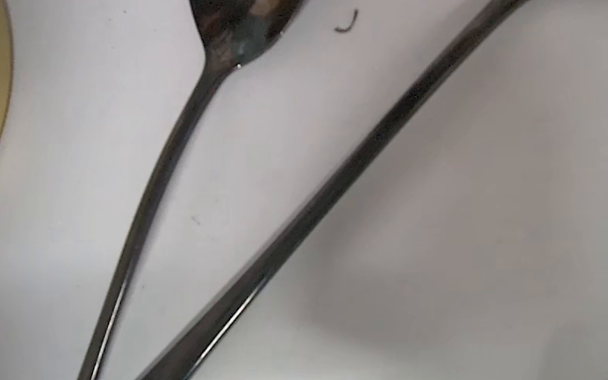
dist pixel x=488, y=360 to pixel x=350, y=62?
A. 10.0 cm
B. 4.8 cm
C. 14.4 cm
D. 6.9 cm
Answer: D
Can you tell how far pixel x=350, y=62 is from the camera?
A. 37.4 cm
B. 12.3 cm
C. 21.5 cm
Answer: B
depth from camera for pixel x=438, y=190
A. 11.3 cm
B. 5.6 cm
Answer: A
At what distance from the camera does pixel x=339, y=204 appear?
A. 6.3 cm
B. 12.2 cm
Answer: B
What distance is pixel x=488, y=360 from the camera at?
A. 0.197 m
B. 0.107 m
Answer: B
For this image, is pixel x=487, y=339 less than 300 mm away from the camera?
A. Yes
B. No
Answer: A
